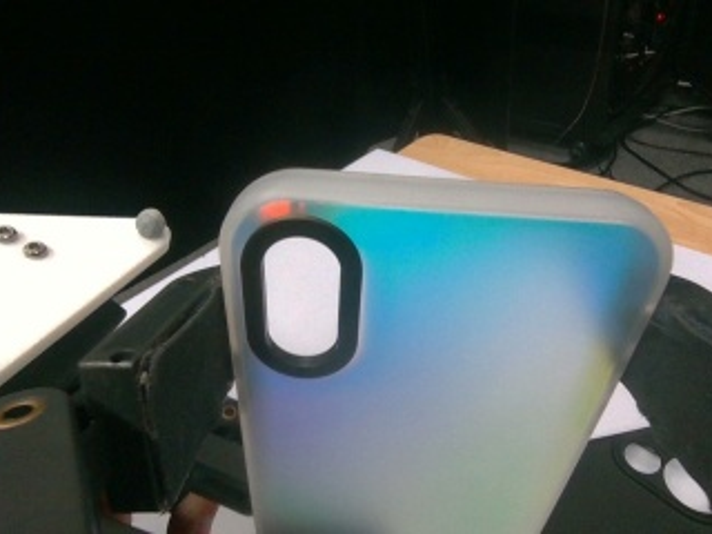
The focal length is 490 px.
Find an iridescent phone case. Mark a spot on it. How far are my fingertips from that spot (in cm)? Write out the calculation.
Where the fingertips would meet: pixel (413, 294), depth ≈ 11.2 cm
Iridescent phone case: pixel (417, 423), depth ≈ 8.8 cm
Ahead = object depth - fingertip depth = 8.8 - 11.2 = -2.4 cm
Right of the fingertips ≈ -0.1 cm
Down from the fingertips ≈ 2.2 cm
Distance = sqrt(ahead^2 + right^2 + down^2) = sqrt((-2.4)^2 + (-0.1)^2 + 2.2^2) = 3.3 cm
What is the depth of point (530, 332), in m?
0.078
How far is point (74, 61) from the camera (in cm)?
83.8
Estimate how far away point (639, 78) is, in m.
1.608
